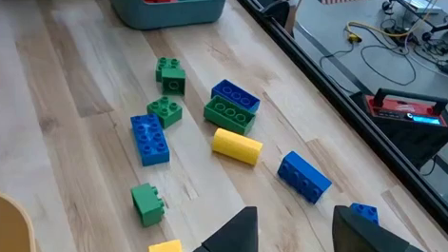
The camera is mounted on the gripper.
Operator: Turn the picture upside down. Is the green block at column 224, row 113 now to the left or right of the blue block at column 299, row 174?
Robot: Right
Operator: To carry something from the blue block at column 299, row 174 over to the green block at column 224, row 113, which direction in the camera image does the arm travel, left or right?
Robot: Left
